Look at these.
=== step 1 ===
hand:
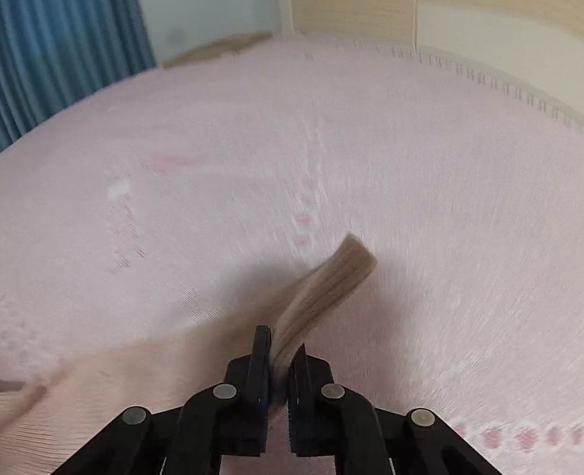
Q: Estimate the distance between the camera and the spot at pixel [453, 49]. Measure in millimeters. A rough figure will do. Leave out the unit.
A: 674
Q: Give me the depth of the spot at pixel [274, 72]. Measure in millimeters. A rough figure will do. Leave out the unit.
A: 606
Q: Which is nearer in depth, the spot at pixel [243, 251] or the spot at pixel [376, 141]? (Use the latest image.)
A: spot at pixel [243, 251]
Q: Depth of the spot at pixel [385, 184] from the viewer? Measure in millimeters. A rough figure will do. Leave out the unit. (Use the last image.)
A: 257
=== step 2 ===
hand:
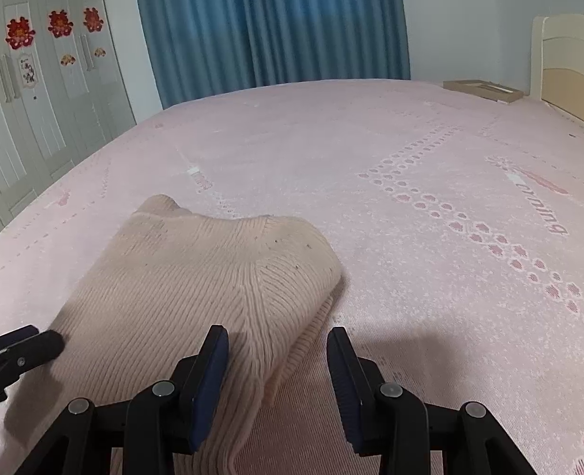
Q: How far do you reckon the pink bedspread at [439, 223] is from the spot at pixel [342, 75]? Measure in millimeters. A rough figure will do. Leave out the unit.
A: 1886
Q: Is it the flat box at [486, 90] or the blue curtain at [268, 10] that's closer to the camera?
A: flat box
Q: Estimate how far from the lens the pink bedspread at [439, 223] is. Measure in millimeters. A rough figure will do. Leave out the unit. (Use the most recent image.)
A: 290
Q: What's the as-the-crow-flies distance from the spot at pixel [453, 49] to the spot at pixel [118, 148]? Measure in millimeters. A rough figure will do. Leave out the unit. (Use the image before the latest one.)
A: 953
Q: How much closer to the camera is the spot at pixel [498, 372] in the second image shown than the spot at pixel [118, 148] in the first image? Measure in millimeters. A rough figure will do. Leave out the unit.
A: 248
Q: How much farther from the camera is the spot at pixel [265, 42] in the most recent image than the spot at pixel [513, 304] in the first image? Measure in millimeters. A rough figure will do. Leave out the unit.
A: 1503
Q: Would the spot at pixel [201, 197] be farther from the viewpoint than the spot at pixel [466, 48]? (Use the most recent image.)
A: No.
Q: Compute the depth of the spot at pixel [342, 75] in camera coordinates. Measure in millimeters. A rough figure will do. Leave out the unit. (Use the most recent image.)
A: 1796
